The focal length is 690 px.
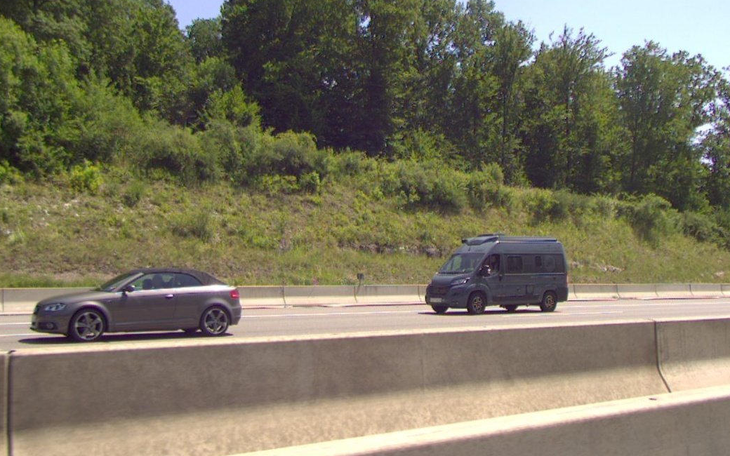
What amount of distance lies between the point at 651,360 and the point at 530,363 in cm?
177

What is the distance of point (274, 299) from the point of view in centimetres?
1518

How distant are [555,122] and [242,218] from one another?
39845 mm

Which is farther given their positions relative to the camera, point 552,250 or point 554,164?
point 554,164

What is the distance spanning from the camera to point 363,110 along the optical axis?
57.4m

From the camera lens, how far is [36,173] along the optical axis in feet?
106

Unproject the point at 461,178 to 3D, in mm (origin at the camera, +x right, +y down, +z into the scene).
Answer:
(6642, -3259, 48503)

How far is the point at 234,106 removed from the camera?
49808 mm

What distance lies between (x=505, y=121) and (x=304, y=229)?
47.7 m

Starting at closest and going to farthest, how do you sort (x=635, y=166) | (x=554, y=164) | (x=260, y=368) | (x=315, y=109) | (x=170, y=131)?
(x=260, y=368), (x=170, y=131), (x=315, y=109), (x=554, y=164), (x=635, y=166)

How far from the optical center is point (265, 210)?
37418 mm

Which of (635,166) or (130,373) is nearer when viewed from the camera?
(130,373)

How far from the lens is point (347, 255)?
36.3m

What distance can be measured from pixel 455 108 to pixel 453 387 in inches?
2777

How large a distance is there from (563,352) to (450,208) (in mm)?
40132

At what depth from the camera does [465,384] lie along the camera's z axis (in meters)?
5.71

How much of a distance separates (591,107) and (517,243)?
5504cm

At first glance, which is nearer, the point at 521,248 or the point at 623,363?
the point at 623,363

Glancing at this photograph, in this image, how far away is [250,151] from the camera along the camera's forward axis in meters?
39.2

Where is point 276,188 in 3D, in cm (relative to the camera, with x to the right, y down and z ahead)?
(-517, -218, 3978)

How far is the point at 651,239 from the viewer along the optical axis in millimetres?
54301

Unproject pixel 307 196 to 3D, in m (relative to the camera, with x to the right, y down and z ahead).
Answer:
(-3.39, -1.75, 40.47)

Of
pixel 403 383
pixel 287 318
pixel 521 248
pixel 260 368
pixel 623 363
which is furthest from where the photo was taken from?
pixel 521 248
